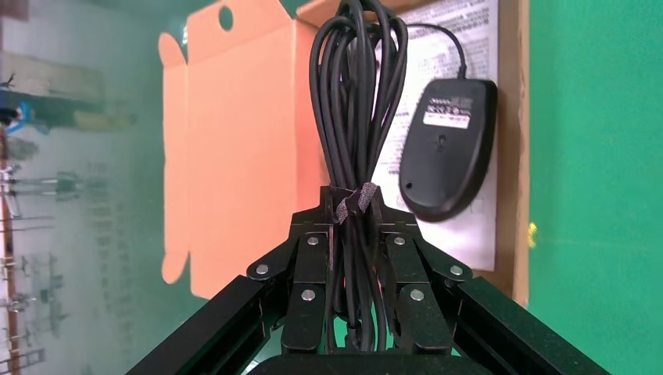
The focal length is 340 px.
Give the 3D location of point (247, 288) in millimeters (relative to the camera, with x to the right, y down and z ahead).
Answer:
(-25, 29, 100)

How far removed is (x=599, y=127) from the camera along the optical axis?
19.7cm

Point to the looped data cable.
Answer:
(355, 101)

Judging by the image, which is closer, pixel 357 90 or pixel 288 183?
pixel 357 90

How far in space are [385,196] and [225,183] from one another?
0.580 feet

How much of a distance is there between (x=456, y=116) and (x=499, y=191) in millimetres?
58

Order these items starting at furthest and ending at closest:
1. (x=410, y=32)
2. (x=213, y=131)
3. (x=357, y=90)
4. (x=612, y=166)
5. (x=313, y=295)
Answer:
(x=213, y=131) → (x=410, y=32) → (x=612, y=166) → (x=357, y=90) → (x=313, y=295)

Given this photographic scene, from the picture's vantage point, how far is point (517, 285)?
0.217 meters

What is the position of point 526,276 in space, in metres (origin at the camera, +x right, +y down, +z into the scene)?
(0.128, 0.056, 0.224)

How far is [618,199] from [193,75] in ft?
1.352

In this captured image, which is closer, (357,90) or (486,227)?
(357,90)

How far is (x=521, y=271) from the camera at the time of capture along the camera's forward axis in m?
0.220

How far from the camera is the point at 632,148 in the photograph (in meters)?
0.189

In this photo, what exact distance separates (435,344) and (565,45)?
0.693ft

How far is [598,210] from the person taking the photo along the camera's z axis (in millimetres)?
200

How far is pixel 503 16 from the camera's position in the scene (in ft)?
0.714

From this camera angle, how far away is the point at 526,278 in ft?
0.734

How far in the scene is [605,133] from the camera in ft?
0.641
